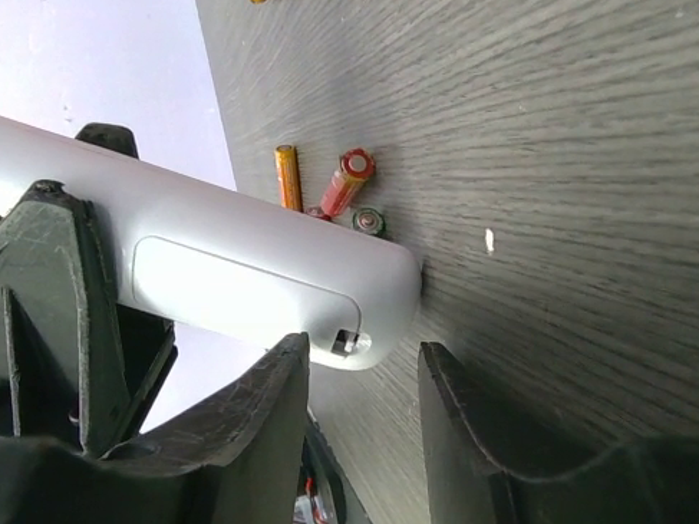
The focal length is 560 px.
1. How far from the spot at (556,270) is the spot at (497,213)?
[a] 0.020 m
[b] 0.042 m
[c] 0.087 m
a
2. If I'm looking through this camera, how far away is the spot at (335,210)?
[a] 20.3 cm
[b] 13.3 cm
a
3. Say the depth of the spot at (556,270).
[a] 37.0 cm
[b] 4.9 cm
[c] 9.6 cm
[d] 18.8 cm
c
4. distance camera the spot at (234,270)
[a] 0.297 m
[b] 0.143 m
b
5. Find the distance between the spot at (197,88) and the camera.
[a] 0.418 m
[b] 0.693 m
b
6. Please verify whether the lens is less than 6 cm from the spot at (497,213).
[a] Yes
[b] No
b
